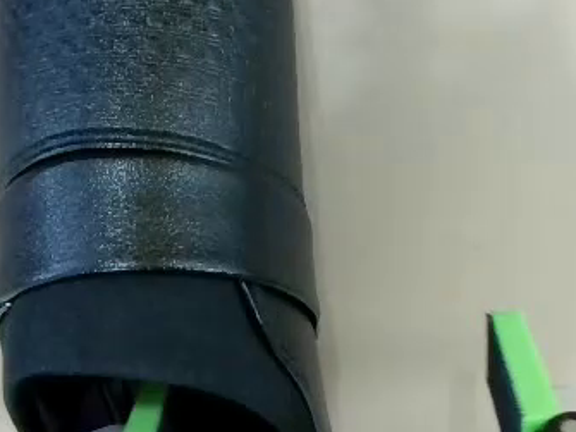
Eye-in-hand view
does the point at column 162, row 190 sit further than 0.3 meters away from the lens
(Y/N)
N
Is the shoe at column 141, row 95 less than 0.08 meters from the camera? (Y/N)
N
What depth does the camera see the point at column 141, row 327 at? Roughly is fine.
About 0.10 meters
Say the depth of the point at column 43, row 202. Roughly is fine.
About 0.11 meters
